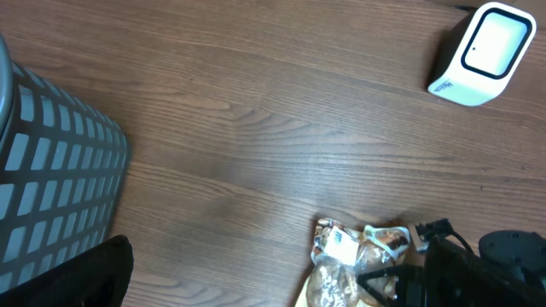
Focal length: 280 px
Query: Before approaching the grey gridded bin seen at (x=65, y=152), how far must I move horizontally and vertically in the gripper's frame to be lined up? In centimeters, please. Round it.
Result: left: 19 / down: 3
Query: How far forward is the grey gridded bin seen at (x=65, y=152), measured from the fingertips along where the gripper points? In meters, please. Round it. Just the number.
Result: 0.15
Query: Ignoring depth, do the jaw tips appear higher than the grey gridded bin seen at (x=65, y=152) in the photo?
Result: no
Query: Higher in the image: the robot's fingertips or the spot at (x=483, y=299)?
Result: the robot's fingertips
